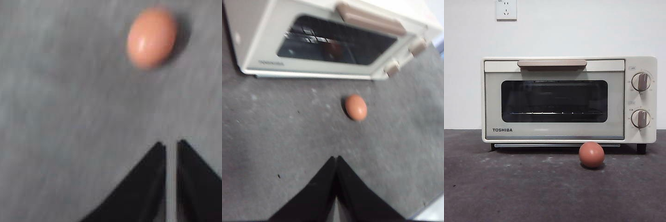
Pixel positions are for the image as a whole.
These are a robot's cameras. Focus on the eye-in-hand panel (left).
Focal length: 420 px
<question>Would a 8 cm slot accommodate the egg at column 151, row 37 widthwise?</question>
<answer>yes</answer>
<question>How long is the egg at column 151, row 37 please? No need to be exact.</question>
<answer>6 cm, roughly.</answer>
<question>Looking at this photo, what's the depth of the egg at column 151, row 37? No need to be exact.</question>
<answer>38 cm, roughly.</answer>
